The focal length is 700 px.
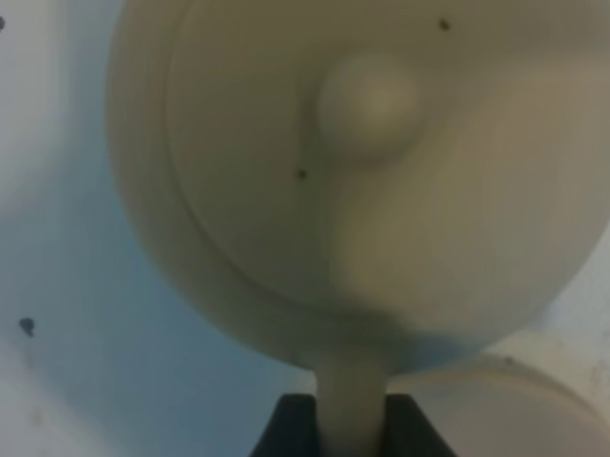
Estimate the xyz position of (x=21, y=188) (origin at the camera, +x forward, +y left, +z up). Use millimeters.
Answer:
(235, 93, 13)

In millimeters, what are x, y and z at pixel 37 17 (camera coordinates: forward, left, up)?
(218, 81, 64)

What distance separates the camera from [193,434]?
9.51 inches

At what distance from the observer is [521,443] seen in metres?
0.205

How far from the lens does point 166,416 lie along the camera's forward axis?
24.1cm

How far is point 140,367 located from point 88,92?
9.1 cm

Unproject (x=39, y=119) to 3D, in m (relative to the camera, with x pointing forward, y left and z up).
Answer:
(0.227, 0.084, 0.034)

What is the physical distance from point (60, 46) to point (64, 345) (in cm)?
9.8

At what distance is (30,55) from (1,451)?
141 millimetres

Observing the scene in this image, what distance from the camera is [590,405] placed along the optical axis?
0.661 ft

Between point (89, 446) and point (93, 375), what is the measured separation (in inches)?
1.11

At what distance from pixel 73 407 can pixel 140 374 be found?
2.9 cm

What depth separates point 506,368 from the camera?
0.670ft

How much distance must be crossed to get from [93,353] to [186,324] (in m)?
0.036

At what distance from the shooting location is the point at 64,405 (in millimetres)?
247

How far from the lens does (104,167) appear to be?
0.734 feet

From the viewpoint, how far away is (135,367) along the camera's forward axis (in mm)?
237

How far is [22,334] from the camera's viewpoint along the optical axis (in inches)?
9.58
